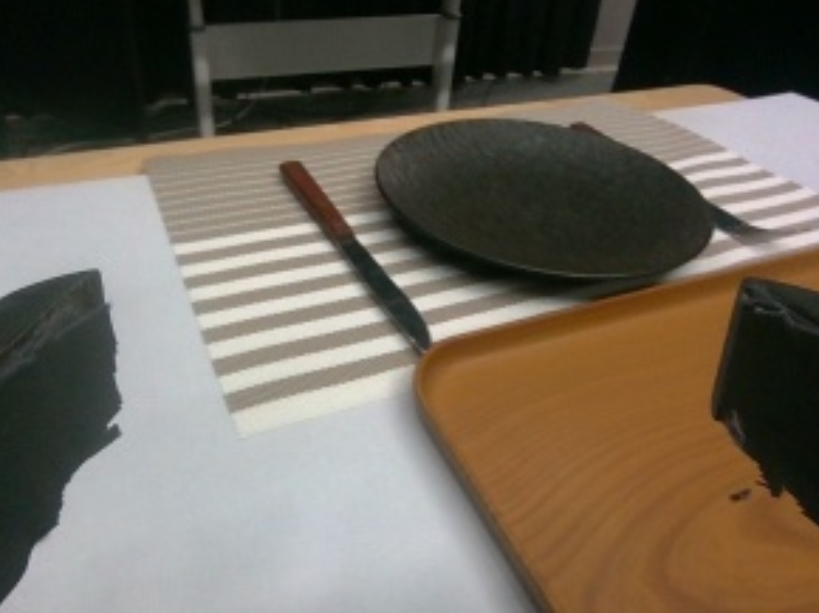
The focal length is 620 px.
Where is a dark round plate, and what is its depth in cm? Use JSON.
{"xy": [537, 196], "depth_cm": 40.8}
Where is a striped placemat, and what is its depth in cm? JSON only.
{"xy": [312, 357], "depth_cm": 28.5}
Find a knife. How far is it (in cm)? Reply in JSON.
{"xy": [391, 298], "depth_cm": 31.8}
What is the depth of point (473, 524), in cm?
21.8
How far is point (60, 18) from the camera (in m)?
1.535
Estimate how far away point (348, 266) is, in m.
0.345
